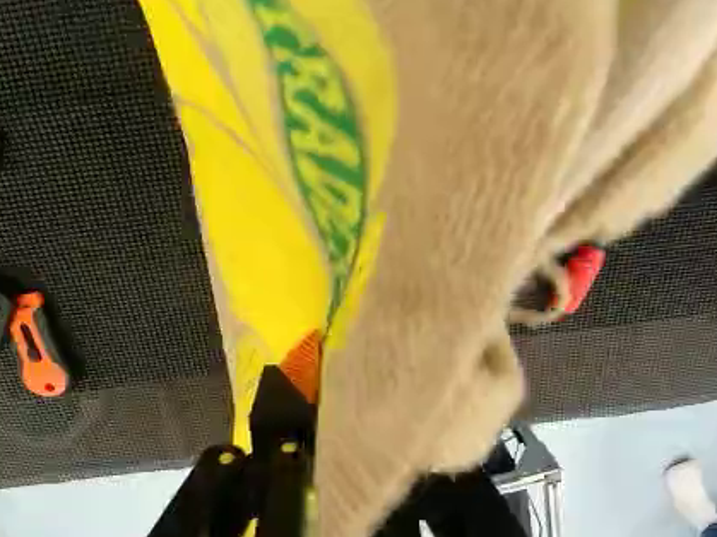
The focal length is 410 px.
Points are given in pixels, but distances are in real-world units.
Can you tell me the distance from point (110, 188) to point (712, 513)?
195.1 cm

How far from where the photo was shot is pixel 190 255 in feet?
1.14

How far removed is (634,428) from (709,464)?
38.2cm

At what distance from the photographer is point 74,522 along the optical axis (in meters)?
1.27

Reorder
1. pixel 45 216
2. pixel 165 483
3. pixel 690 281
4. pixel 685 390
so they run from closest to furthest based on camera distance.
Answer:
pixel 45 216 < pixel 690 281 < pixel 685 390 < pixel 165 483

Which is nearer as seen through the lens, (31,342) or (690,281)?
(31,342)

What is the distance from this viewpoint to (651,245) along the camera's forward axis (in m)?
0.40

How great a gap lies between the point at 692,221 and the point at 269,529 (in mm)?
453

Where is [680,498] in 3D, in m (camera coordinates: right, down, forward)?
(1.102, 0.791, 1.419)

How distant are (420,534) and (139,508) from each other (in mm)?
1574

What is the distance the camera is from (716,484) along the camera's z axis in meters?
1.49

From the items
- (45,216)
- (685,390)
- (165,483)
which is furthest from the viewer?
(165,483)

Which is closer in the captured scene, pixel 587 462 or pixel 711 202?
pixel 711 202

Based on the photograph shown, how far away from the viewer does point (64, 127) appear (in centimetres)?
29.8

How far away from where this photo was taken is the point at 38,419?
39.0 cm

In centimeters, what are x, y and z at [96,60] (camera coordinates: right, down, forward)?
(-18.8, -14.9, 28.6)

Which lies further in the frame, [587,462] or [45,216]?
[587,462]

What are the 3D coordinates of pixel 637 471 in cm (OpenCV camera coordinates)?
(95.9, 70.1, 143.0)

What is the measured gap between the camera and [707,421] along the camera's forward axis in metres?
1.38

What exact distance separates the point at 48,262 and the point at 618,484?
1.79 meters

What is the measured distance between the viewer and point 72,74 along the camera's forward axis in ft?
0.94

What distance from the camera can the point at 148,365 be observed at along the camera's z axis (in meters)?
0.38

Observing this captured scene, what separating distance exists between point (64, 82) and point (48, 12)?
0.146 feet
